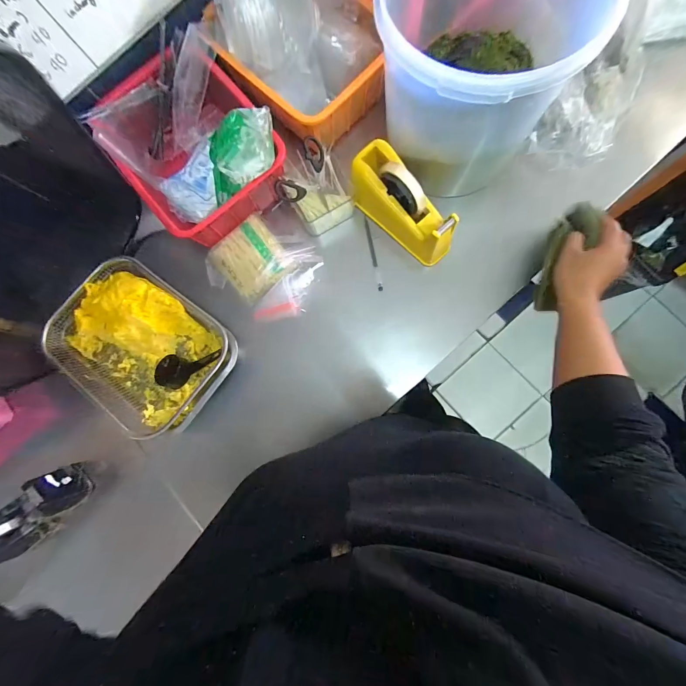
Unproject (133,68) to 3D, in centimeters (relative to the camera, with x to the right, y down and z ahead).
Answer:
(-35.2, -46.2, 54.1)

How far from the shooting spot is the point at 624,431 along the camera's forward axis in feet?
1.072

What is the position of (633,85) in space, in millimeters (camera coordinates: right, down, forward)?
(480, -425, 531)

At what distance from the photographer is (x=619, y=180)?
1.931 ft

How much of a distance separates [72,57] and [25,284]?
1.398 feet

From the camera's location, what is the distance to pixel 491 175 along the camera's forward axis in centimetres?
57.7

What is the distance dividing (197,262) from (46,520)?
508 millimetres

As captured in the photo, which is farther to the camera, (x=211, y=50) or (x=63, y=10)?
(x=211, y=50)

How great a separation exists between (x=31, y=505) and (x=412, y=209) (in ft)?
2.504

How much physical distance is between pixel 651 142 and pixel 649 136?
0.018 meters

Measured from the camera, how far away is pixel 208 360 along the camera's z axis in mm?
562

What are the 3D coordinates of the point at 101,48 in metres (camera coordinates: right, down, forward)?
(-0.375, -0.457, 0.499)

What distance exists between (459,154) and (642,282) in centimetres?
102.3

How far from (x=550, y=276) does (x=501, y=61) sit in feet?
1.114

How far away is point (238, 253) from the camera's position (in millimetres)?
560

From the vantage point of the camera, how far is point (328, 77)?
0.549m

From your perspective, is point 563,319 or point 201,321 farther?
point 201,321

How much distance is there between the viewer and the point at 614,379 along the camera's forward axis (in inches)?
14.17

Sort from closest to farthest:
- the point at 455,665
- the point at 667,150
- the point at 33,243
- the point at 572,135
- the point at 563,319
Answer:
the point at 455,665 → the point at 563,319 → the point at 572,135 → the point at 667,150 → the point at 33,243

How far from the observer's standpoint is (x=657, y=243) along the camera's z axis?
105.9 centimetres

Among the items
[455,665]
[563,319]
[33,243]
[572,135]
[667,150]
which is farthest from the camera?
[33,243]

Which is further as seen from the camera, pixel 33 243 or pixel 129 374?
pixel 33 243

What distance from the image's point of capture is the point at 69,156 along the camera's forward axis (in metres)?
0.640
